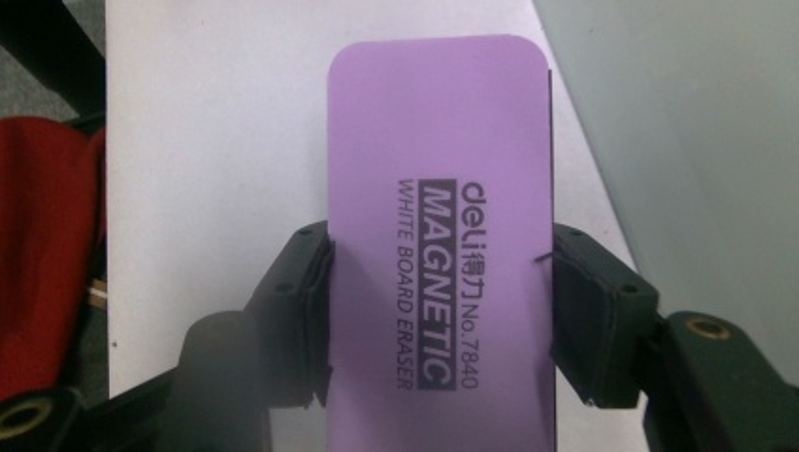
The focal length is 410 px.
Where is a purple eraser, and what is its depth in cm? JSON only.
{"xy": [441, 383], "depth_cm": 8.7}
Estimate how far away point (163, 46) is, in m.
0.178
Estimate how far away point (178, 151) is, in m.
0.163
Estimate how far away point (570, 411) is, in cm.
13.0
